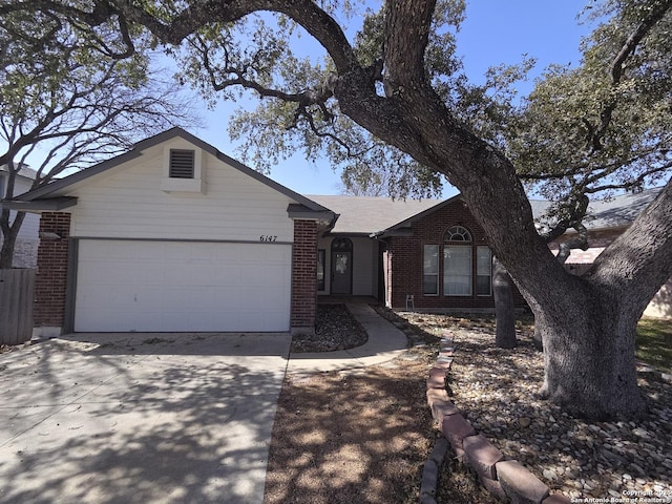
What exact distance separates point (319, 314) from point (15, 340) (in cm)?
731

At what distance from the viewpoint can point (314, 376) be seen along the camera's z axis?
18.0 feet

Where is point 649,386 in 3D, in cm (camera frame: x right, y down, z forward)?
(391, 168, 449)

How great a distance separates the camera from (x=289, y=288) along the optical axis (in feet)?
27.6

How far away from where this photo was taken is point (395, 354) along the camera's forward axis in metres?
6.81

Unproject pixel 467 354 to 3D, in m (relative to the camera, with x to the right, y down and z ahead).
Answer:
(2.26, 1.75, 6.17)

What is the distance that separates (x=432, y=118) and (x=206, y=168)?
6.12 m

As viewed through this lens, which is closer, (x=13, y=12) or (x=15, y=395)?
(x=15, y=395)

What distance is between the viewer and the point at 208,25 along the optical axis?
729cm

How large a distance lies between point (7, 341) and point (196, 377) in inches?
211

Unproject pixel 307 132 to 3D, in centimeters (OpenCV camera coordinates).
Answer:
(-83, -344, 1041)

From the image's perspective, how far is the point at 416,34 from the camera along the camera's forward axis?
369cm

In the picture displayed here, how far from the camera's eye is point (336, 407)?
4.34 metres

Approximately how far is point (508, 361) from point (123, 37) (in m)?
8.98

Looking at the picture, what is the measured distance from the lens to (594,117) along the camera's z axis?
7.09m

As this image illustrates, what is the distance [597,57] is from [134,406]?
10619 millimetres

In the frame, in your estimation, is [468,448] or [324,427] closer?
[468,448]

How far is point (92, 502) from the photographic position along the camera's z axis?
2.70m

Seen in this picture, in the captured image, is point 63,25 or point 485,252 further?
point 485,252

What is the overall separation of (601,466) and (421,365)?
318 centimetres

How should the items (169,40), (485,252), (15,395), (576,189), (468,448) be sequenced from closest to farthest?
1. (468,448)
2. (15,395)
3. (169,40)
4. (576,189)
5. (485,252)

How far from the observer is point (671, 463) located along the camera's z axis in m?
2.79

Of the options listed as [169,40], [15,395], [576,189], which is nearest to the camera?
[15,395]
